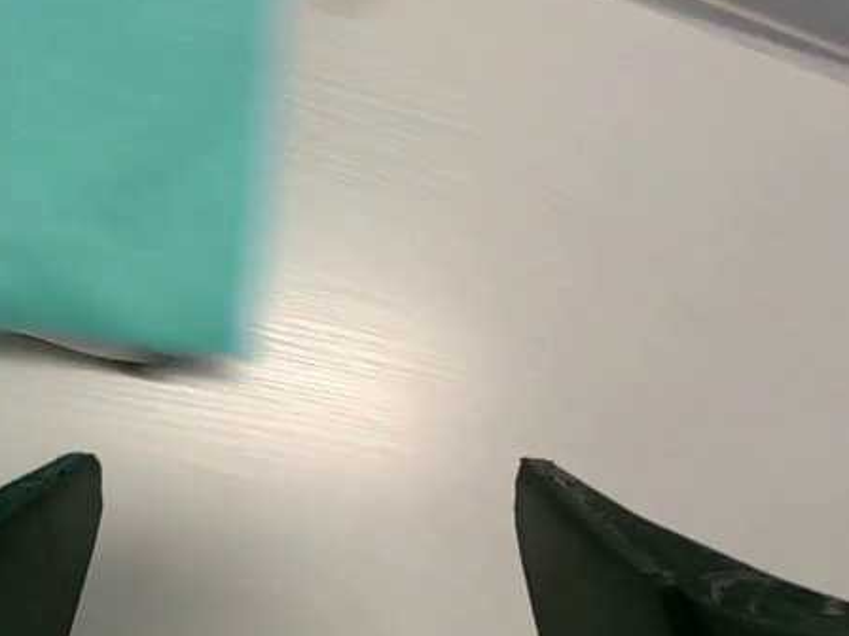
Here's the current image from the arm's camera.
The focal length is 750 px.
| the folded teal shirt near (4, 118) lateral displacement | left: 12.3cm |
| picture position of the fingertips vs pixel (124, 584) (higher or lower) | higher |
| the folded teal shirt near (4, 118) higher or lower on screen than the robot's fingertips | higher |
